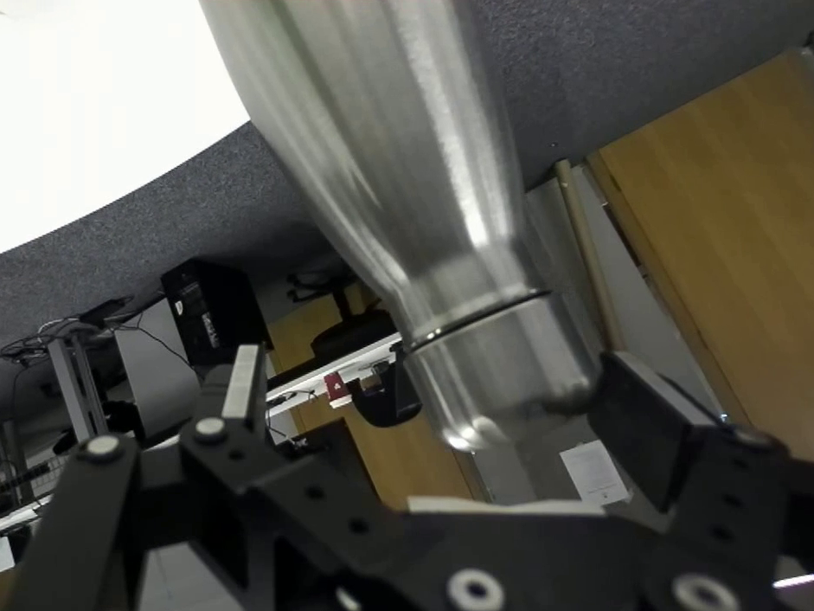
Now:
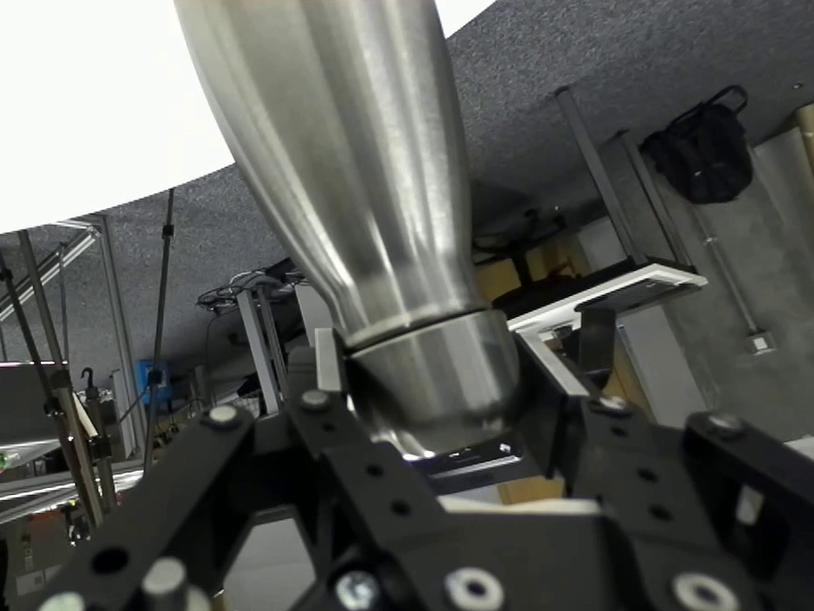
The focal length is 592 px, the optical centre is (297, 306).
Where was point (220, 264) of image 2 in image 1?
[24, 313]
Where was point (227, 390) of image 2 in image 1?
[39, 446]
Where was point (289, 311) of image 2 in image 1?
[109, 357]
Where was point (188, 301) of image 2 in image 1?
out of view
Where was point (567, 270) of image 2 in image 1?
[382, 303]
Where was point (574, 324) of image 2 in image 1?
[390, 360]
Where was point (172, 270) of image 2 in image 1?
out of view
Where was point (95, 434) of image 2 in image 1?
out of view
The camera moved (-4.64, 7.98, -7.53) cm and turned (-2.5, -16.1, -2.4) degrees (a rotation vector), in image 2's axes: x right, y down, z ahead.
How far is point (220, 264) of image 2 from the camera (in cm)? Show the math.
Same point in image 1: (24, 313)
Lens distortion: small
Corrected for the turn = (24, 313) rotated by (2.5, 16.1, 2.4) degrees = (207, 280)
Shift in y = 280 - 264 = 16 px
Pixels from centre = 280 - 306 = -26 px
Depth = (focal length * move down - pixels from centre * move ahead) / shift = (592 * 7.98 - (-26) * (-7.53)) / 16 = (4724.16 - 195.78) / 16 = 4528.38 / 16 = 283.0 cm
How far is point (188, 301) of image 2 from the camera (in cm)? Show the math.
Same point in image 1: out of view, so can't triangulate
Estimated depth ~ 312.9 cm
